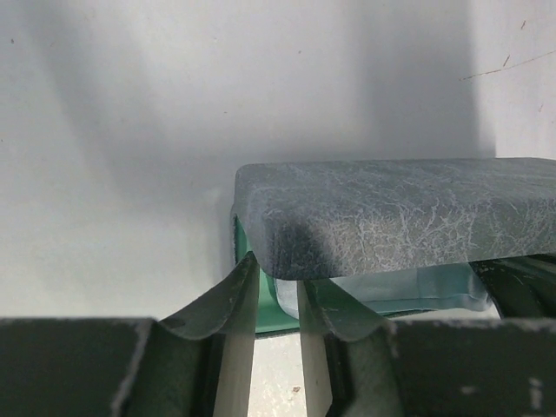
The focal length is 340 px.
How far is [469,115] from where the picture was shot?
18.0 centimetres

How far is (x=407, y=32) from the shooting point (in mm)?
160

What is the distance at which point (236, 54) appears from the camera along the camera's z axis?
14.3 cm

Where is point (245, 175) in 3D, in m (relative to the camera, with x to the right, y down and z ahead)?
(-0.013, -0.013, 0.120)

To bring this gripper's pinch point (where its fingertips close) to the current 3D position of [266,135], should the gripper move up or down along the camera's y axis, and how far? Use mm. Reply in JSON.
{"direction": "up", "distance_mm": 52}

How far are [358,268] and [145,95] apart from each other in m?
0.110

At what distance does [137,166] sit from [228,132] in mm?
41

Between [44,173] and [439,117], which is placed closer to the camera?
[44,173]

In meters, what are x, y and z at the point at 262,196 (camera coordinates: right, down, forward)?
(-0.005, -0.004, 0.093)

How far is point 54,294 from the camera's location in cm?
14.6

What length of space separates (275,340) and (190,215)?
0.270 ft

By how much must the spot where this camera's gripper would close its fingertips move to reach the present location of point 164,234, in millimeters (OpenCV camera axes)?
(-51, -7, 3)

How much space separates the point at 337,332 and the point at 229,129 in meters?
0.110

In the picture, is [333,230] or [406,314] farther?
[406,314]

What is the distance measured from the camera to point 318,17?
0.148m

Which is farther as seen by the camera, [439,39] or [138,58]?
[439,39]

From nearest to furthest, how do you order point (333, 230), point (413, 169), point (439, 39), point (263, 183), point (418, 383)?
1. point (418, 383)
2. point (333, 230)
3. point (263, 183)
4. point (413, 169)
5. point (439, 39)

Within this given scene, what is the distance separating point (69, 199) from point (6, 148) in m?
0.028

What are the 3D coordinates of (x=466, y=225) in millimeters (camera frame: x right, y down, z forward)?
(49, 4, 90)

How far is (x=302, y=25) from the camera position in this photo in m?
0.147

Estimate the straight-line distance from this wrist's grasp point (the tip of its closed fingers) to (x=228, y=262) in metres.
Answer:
0.028

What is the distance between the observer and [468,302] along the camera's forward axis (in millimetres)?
190

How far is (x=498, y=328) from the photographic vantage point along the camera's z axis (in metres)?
0.034

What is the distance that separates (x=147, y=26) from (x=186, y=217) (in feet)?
0.259

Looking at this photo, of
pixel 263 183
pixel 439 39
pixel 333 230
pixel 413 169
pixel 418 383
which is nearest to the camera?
pixel 418 383

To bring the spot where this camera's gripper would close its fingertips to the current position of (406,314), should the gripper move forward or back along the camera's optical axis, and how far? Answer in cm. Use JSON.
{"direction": "forward", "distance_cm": 3.3}

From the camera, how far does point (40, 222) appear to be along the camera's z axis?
5.45 inches
